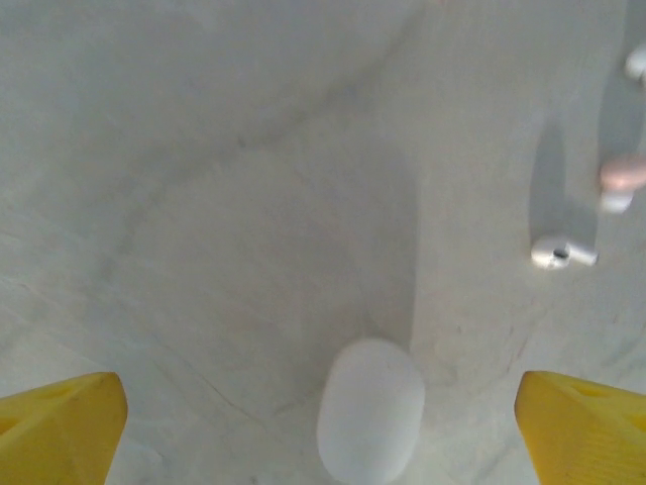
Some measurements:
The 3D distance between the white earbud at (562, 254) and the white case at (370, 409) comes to 11.2 centimeters.
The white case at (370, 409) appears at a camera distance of 18.5 centimeters.
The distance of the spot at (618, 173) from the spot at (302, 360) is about 16.7 centimeters.
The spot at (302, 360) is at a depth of 18.5 centimeters.
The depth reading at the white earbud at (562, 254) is 17.6 centimeters.
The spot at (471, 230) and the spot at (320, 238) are 7.2 centimeters apart.
